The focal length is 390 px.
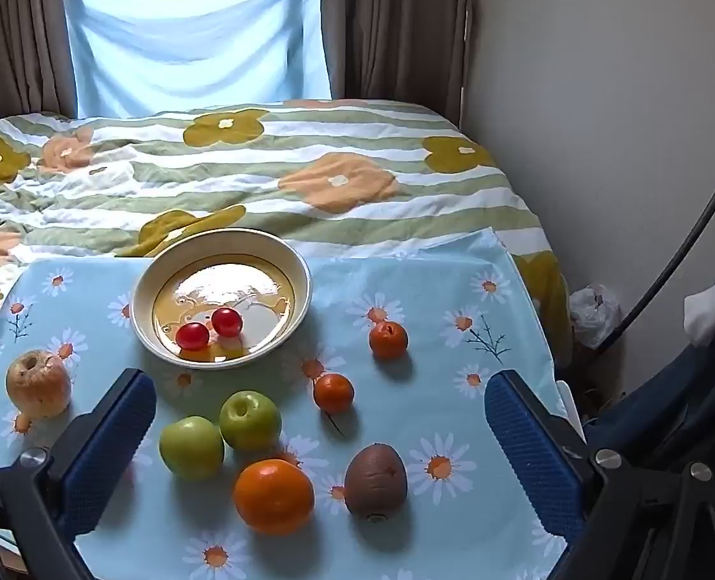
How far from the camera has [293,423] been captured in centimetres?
33.8

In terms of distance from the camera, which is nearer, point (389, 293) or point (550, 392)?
point (550, 392)

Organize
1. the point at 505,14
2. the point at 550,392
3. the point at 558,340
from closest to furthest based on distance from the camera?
the point at 550,392 < the point at 558,340 < the point at 505,14

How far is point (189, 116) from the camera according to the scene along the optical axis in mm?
1146

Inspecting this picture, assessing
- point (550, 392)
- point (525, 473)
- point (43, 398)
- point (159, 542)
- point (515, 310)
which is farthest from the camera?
point (515, 310)

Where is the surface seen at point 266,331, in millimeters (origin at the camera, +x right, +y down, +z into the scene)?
(-94, 43, 397)

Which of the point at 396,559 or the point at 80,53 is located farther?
the point at 80,53

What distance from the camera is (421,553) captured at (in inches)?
10.29

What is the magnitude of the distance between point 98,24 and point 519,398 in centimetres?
181.3

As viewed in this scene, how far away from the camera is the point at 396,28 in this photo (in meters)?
1.252

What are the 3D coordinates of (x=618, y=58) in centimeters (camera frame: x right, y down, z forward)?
(61.0, -49.8, 62.2)

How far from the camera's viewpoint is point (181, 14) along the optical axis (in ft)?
3.779

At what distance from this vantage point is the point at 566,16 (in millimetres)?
730

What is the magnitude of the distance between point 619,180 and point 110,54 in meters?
1.836

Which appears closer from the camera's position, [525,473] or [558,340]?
[525,473]

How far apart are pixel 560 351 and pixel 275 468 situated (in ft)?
2.430

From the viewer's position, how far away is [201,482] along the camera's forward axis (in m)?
0.288

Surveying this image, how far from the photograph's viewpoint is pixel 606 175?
30.27 inches

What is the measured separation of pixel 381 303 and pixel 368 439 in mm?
163

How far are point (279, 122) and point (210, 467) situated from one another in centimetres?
107.7

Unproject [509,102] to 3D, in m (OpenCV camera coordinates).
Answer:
(0.511, -0.595, 1.101)

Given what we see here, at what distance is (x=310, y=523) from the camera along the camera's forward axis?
27.5 centimetres

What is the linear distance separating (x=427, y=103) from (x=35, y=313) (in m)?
1.523
